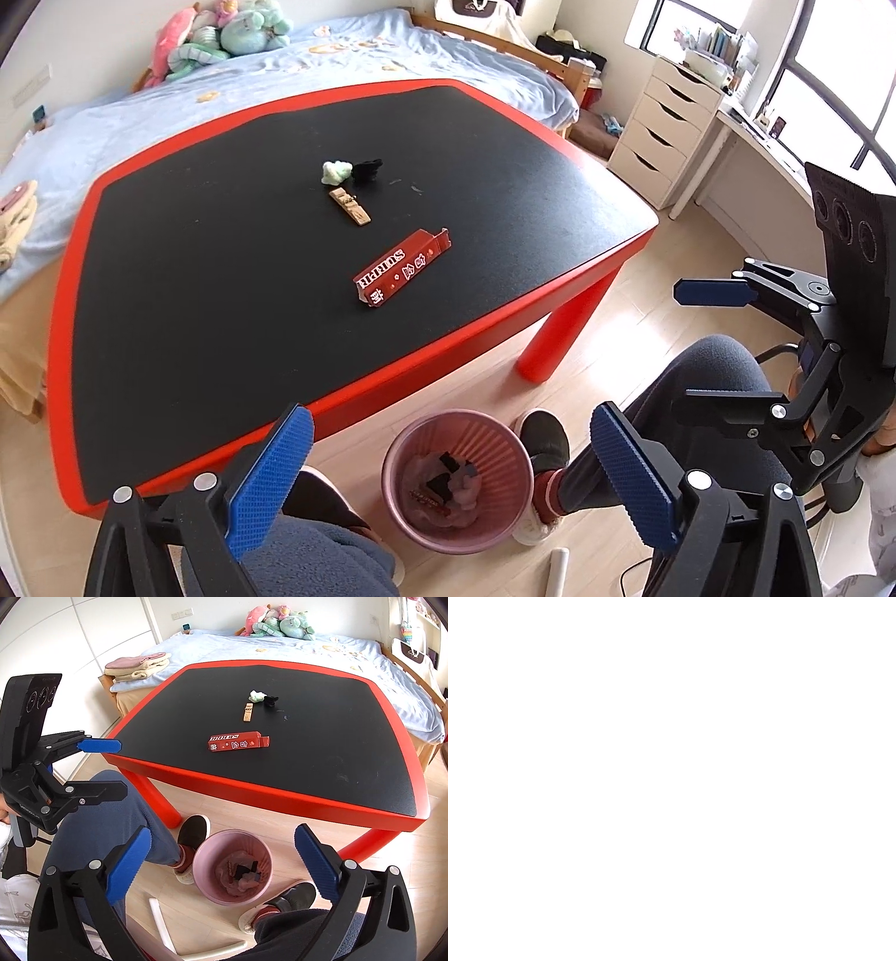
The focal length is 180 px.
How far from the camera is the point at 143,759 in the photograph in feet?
1.023

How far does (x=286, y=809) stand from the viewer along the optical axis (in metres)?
0.237

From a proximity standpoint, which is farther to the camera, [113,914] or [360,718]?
[360,718]

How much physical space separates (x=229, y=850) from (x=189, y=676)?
0.599 metres

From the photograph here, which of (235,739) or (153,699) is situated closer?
(235,739)

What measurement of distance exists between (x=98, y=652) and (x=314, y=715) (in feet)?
5.706

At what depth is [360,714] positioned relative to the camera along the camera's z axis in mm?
288

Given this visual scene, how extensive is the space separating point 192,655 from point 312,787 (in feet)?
3.542

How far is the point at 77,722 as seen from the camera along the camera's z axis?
1076 mm

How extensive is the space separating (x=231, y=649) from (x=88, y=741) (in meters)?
1.058

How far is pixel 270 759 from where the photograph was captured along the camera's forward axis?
259mm

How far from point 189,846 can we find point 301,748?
504mm

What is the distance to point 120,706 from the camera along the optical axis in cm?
99.7

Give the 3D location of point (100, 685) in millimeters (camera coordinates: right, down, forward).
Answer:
(-1091, -825, 1155)

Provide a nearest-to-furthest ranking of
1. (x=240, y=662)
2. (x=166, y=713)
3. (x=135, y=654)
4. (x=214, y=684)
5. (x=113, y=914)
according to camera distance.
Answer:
(x=113, y=914) < (x=166, y=713) < (x=214, y=684) < (x=240, y=662) < (x=135, y=654)

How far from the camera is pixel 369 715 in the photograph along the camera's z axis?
28.3cm

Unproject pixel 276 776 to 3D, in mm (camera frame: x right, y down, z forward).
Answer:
(72, -3, 239)

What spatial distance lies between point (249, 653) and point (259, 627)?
56.2 cm

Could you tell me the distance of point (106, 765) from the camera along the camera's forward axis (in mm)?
1092

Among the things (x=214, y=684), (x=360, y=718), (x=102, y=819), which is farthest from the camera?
(x=214, y=684)

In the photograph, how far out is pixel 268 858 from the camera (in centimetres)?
42.0

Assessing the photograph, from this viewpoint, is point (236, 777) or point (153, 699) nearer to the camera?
point (236, 777)

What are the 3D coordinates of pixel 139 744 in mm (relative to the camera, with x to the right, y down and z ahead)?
(-176, -71, 344)
